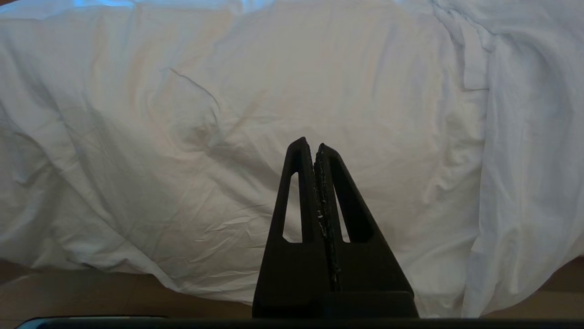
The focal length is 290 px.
Comparing how far the point at (70, 210) and the point at (50, 300) are from the camera, the farther is the point at (50, 300).
In this image, the depth of the point at (252, 275) is roughly 421 mm.
The scene depth at the duvet near (182, 114) is 376 mm.
From where the picture was taken, the point at (131, 66) is about 394 mm away.
In camera coordinates, the point at (249, 78) has a depth of 389 mm.
